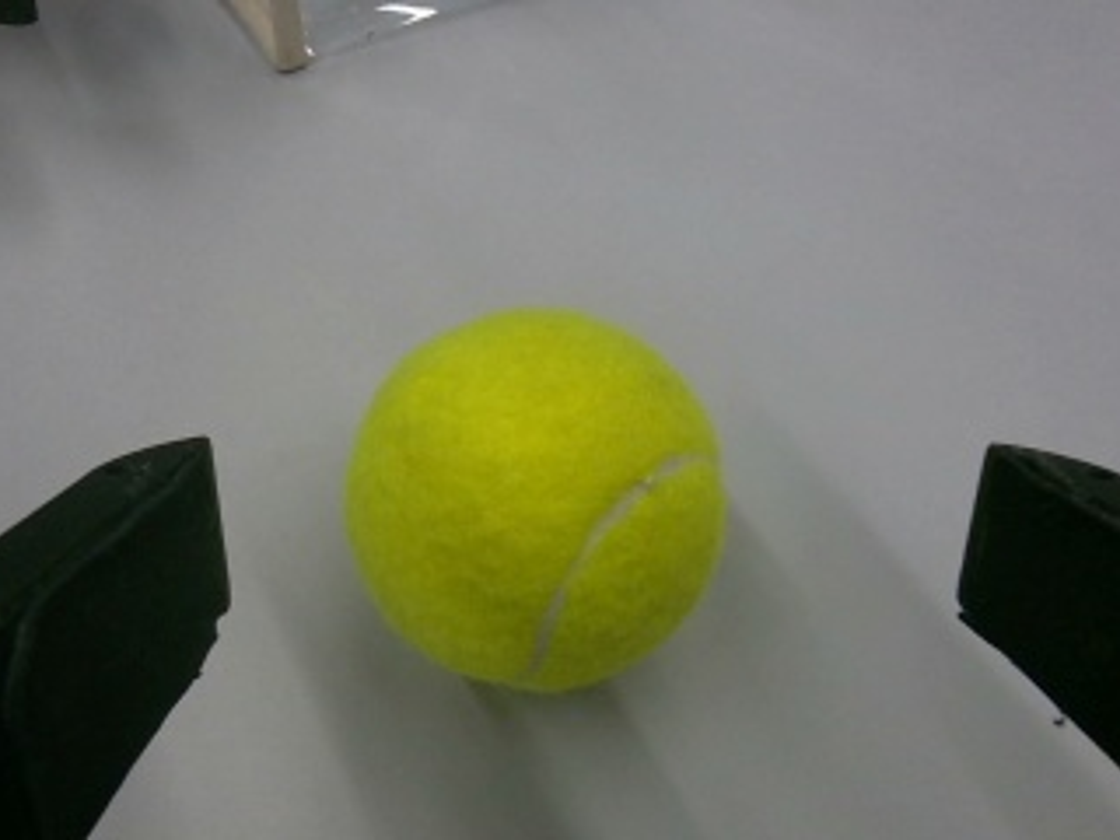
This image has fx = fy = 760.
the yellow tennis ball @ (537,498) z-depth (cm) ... 10
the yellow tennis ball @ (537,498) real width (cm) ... 6
